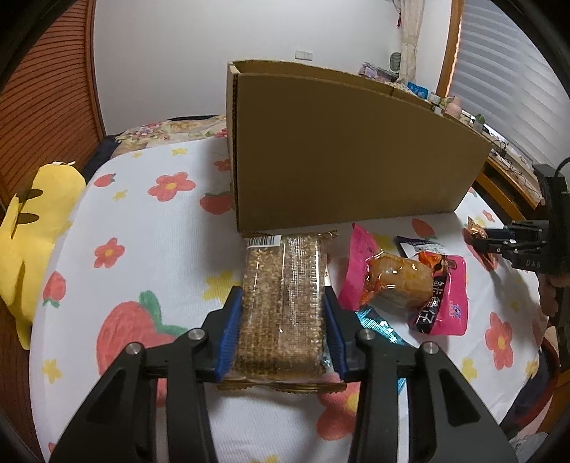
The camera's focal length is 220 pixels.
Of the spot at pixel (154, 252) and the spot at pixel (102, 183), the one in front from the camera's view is the spot at pixel (154, 252).
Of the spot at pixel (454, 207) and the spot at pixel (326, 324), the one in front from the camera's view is the spot at pixel (326, 324).
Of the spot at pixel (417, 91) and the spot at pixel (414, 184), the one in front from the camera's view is the spot at pixel (414, 184).
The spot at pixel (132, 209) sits 18.6 cm from the camera.
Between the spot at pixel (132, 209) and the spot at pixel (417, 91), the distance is 220.1 cm.
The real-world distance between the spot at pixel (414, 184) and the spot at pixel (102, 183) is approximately 37.0 cm.
